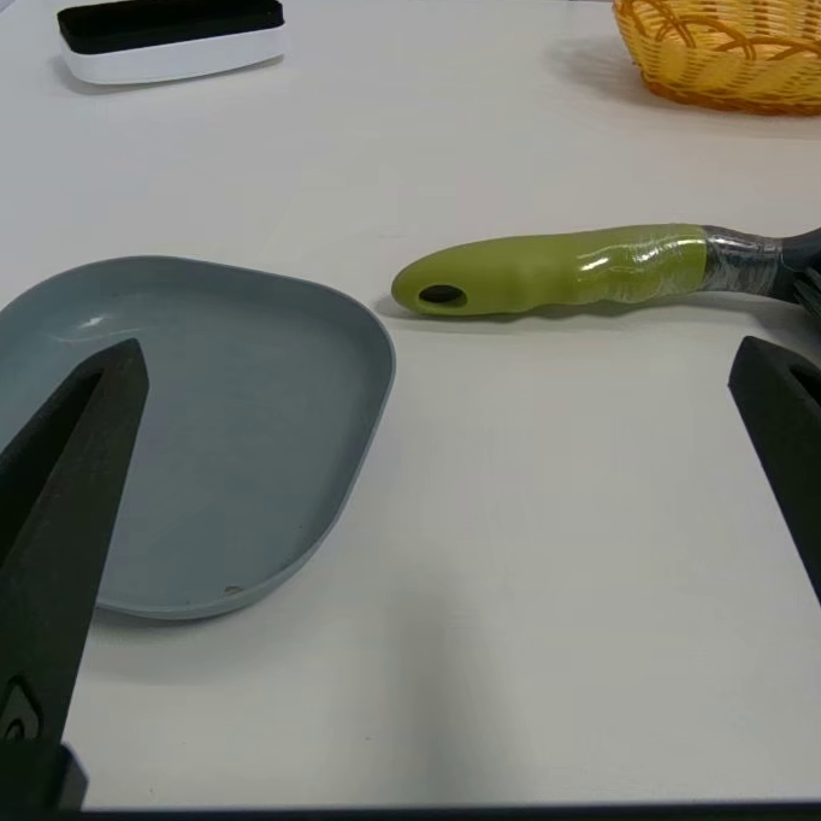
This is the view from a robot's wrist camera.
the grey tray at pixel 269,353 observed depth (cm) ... 26.5
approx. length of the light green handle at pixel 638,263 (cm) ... 11.5
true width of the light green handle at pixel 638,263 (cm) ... 2.5
